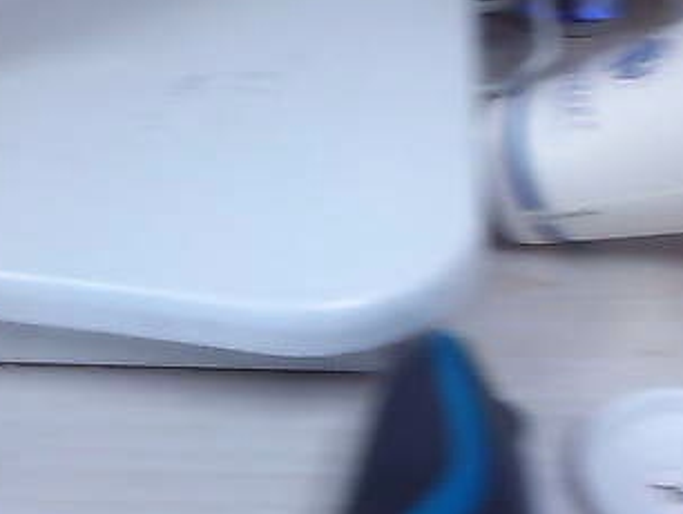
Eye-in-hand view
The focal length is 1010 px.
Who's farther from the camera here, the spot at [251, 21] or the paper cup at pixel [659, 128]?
The spot at [251, 21].

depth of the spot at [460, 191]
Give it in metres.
0.301 m.

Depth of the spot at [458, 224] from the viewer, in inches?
11.3 in.

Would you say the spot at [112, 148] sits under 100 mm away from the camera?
No.

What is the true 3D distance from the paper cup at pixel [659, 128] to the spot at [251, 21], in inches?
6.6 in.

